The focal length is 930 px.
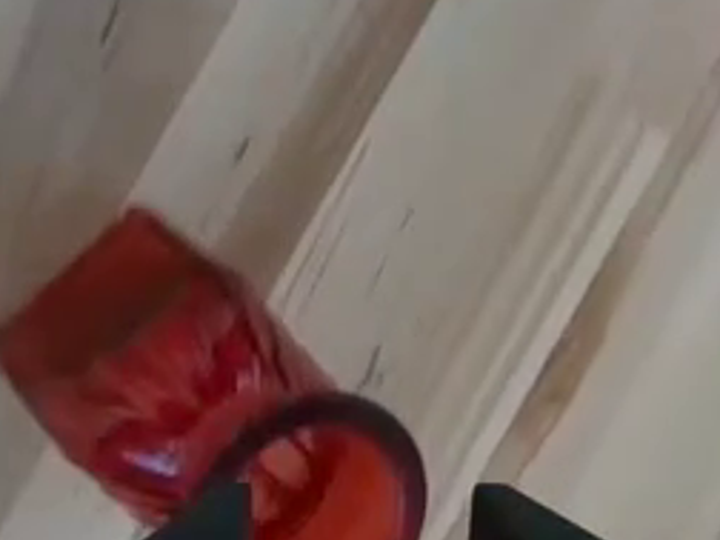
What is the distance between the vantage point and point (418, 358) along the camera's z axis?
0.261 metres

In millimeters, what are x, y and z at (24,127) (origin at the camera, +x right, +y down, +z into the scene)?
(-76, -32, 207)

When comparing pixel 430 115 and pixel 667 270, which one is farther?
pixel 667 270

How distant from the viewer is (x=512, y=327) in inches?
10.77

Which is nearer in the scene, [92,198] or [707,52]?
[92,198]

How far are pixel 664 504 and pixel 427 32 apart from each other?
6.90 inches

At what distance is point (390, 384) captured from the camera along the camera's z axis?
0.258m

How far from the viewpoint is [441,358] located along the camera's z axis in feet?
0.866

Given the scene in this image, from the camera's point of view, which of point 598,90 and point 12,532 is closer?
point 12,532

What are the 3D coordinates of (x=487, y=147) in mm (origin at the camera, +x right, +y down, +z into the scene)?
(34, -33, 261)

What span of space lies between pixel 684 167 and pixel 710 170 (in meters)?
0.010

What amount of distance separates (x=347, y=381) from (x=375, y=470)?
117 mm

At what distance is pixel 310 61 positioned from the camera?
0.235 m

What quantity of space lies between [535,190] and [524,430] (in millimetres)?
72

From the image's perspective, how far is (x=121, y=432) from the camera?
151mm

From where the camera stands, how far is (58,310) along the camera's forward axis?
201 millimetres

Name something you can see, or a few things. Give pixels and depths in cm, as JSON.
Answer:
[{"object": "small red ribbed vase", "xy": [184, 401], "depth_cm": 14.9}]

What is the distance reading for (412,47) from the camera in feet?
0.808
